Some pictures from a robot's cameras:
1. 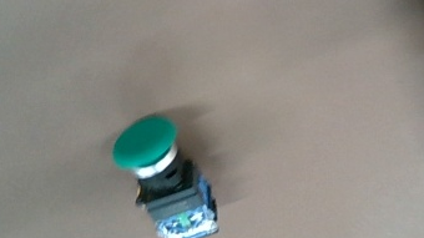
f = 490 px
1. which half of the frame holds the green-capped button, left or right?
left
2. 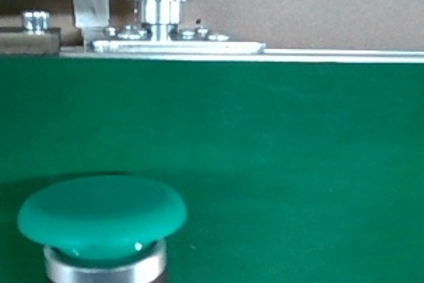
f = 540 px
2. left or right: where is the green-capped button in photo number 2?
left
